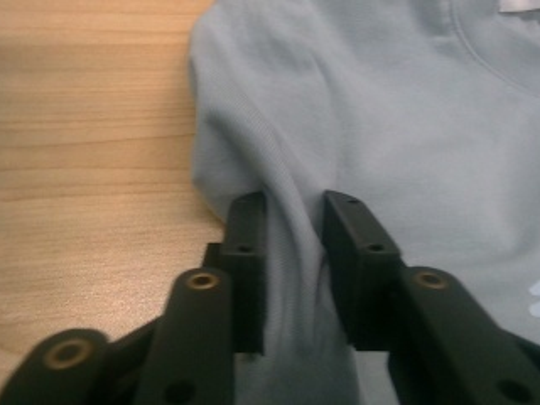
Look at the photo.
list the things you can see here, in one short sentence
i can see a grey-blue shirt, a black gripper and a wooden surface.
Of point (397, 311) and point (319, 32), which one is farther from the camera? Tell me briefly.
Farther: point (319, 32)
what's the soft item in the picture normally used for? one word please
wearing
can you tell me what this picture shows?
a black two-fingered gripper is closing around a fold of a grey-blue garment lying on a light wooden surface.
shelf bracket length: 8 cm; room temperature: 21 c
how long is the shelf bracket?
the shelf bracket is 8 cm long.
